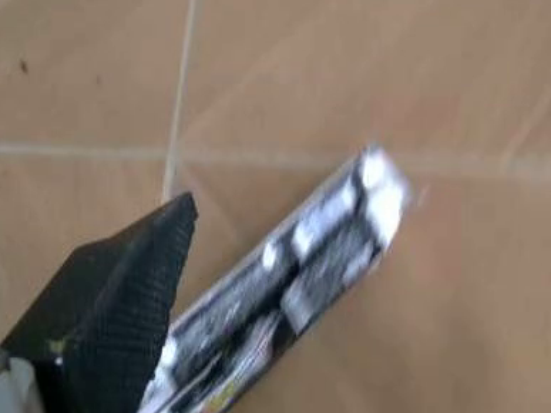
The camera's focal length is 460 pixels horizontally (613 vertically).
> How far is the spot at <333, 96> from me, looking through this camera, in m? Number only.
0.318
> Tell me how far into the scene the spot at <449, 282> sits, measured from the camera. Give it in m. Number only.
0.267
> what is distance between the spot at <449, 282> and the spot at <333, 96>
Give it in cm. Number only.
12.3
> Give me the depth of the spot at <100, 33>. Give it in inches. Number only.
13.5
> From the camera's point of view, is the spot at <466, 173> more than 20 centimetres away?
yes
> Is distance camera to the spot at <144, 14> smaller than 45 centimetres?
yes
